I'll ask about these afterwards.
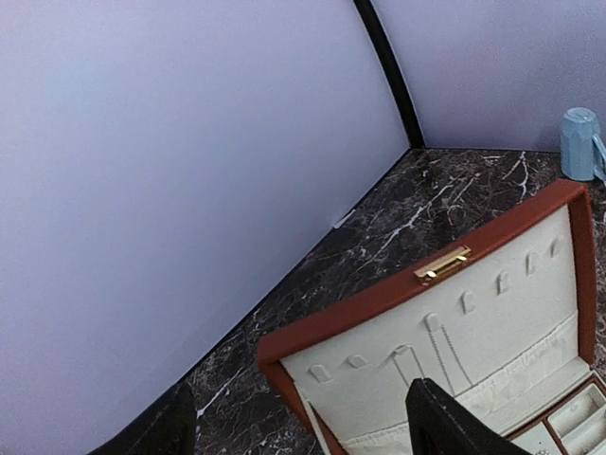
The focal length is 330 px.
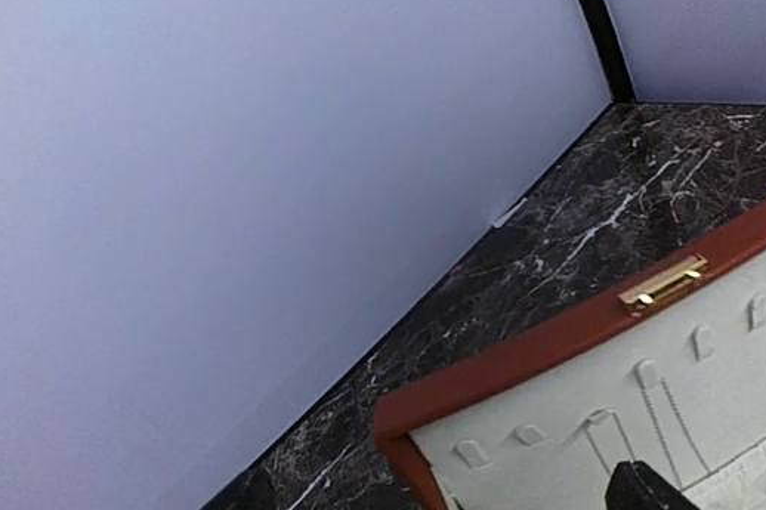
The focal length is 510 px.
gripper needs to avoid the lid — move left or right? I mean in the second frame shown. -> Left.
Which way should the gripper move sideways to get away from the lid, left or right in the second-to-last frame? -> Left.
